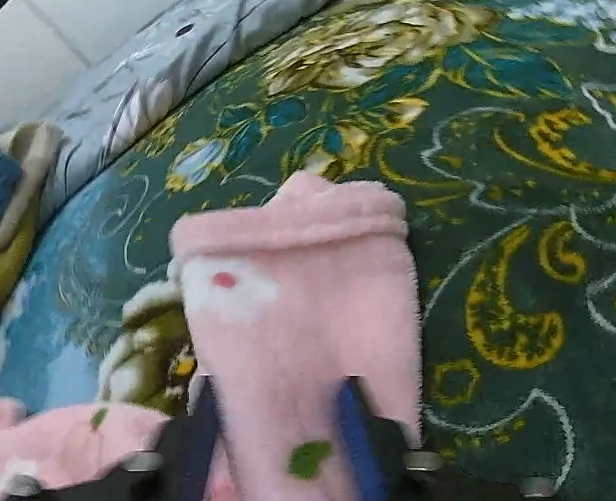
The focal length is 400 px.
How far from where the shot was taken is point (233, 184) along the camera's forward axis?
0.278 meters

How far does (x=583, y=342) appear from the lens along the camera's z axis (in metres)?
0.115

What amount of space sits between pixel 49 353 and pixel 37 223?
0.901 feet

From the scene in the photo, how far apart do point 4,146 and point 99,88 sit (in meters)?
0.399

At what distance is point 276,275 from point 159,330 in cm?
12.4

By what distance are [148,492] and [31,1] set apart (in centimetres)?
187.8

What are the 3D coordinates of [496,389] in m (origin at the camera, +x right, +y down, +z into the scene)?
(0.067, 0.047, 0.122)

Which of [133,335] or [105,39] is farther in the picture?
[105,39]

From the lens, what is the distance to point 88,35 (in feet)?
4.314

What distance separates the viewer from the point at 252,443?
10.4cm

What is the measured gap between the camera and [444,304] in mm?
150

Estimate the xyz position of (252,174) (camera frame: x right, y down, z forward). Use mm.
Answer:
(-39, -54, 273)

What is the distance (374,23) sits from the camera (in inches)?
13.47

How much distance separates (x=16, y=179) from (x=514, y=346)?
57.5 cm

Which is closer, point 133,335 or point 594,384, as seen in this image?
point 594,384

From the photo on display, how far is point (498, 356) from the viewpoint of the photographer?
128 mm

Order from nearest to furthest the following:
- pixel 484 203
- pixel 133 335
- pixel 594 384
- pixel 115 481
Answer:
pixel 115 481 < pixel 594 384 < pixel 484 203 < pixel 133 335

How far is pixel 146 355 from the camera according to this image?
0.216 metres

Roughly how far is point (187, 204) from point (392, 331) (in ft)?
0.698

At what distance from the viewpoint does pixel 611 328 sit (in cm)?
11.1

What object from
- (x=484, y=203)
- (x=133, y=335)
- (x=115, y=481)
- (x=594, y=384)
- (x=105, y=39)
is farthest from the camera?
(x=105, y=39)

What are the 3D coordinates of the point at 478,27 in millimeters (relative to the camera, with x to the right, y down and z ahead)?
(139, -180, 260)

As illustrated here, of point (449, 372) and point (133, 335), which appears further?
point (133, 335)
